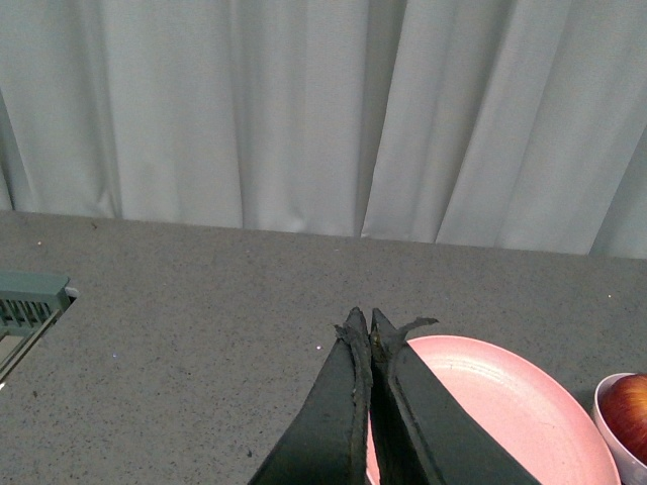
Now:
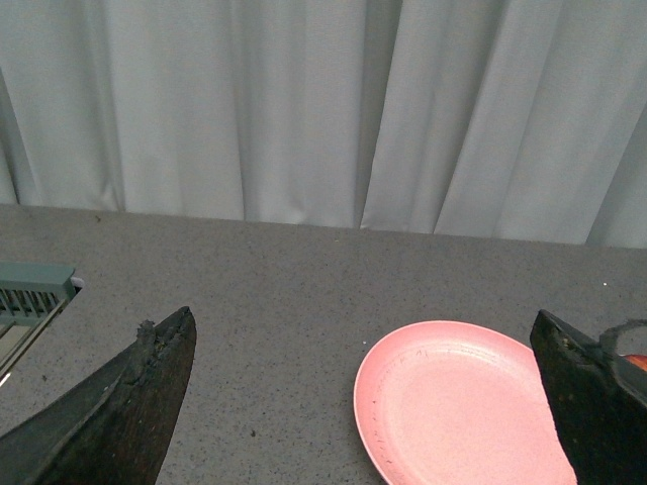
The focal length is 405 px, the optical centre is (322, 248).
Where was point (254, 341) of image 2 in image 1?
[251, 355]
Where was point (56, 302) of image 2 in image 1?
[49, 312]
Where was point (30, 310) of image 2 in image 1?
[24, 320]
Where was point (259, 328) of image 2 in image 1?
[257, 342]
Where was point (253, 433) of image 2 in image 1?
[249, 454]
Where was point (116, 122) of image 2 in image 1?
[113, 129]
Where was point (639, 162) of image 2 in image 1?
[644, 172]
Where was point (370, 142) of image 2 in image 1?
[371, 151]
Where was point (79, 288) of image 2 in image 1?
[73, 298]
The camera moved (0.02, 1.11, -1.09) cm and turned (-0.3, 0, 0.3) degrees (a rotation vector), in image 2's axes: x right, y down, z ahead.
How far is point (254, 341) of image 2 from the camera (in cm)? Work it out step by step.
Match in image 1: (251, 355)
Lens distortion: small
Corrected for the turn = (251, 355) rotated by (0.3, 0, -0.3) degrees = (252, 353)
Shift in y = 353 - 341 = 12 px
Pixels from centre = 353 - 248 = 105 px
Depth = (focal length * move down - pixels from centre * move ahead) / shift = (405 * 1.11 - 105 * (-1.09)) / 12 = (449.55 - (-114.45)) / 12 = 564 / 12 = 47.0 cm
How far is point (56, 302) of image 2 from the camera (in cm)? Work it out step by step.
Match in image 1: (49, 312)
Lens distortion: small
Corrected for the turn = (49, 312) rotated by (0.3, 0, -0.3) degrees = (50, 311)
Shift in y = 311 - 302 = 9 px, too small to triangulate
Depth by eye ≈ 55.1 cm
